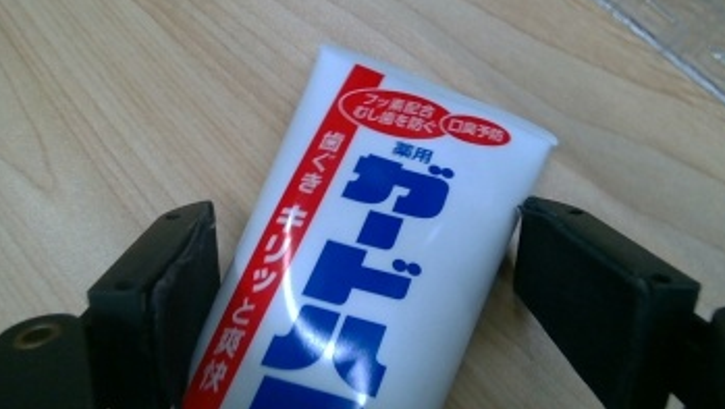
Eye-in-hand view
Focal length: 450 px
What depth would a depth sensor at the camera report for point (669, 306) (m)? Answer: 0.065
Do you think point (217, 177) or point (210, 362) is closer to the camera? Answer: point (210, 362)
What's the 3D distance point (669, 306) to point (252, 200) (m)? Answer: 0.085
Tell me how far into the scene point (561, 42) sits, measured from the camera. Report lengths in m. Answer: 0.125
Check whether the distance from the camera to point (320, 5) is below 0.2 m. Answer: Yes.
